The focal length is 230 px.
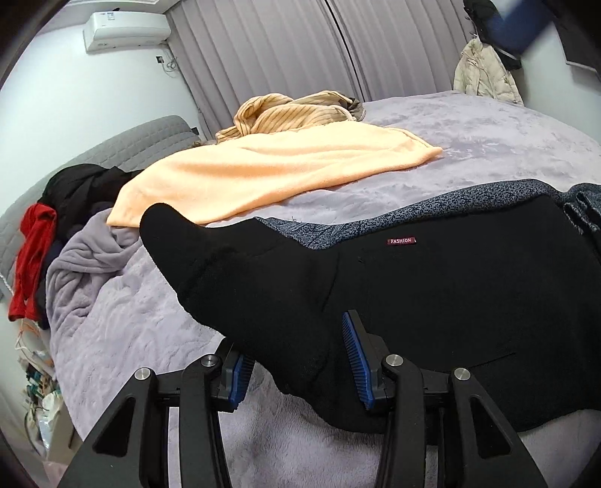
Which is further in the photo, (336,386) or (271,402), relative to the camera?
(271,402)

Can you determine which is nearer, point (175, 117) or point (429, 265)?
point (429, 265)

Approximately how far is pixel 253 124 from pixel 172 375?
927 mm

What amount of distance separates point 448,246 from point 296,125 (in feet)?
2.58

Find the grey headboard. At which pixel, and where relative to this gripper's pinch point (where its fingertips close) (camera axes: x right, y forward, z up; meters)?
(143, 139), offset (-0.955, 0.907, 0.745)

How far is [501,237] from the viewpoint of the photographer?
125mm

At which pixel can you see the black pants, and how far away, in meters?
(432,300), 0.118 meters

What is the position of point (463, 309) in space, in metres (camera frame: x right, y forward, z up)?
(0.091, 0.104, -0.029)

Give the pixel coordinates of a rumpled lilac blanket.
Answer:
(83, 255)

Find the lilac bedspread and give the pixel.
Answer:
[488, 150]

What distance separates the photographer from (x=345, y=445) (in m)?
0.09

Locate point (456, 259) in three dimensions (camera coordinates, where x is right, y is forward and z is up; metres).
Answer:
(0.104, 0.131, -0.002)

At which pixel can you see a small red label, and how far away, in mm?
(401,240), 164 mm

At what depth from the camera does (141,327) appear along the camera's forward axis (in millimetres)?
217

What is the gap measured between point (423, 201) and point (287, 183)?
236 millimetres

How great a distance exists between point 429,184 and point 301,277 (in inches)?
8.49

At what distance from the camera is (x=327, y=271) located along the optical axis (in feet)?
0.53

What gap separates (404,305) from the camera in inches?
4.85

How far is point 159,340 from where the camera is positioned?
0.19 m

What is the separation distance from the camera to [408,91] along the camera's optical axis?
4.441 feet

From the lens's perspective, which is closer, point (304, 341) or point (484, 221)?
point (304, 341)

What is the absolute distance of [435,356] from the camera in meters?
0.09

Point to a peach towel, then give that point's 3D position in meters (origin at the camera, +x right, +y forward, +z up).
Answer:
(271, 173), at (-0.055, 0.404, 0.152)
